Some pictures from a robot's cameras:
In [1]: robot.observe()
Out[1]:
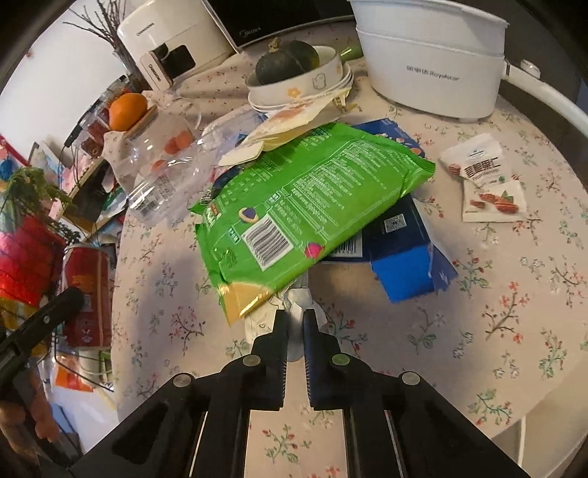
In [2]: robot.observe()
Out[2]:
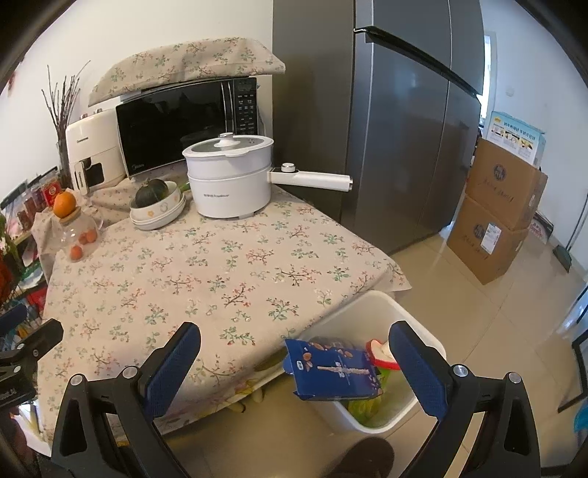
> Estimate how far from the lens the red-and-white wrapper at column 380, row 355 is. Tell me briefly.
Estimated at 35.5 cm.
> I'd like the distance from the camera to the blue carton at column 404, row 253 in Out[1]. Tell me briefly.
It's about 12.1 cm away.
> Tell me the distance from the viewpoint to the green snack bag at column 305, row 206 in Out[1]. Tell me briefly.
Depth: 14.9 cm.
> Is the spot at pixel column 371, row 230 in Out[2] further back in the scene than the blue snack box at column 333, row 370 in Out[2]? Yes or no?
Yes
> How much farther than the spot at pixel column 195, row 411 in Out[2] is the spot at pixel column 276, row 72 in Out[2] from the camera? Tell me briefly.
Roughly 22.2 cm farther from the camera.
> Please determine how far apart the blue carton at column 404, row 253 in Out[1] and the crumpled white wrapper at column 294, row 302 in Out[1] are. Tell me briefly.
The distance is about 7.0 cm.
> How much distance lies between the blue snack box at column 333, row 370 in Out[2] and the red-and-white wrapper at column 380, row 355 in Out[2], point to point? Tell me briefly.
Around 11.7 cm, point to point.
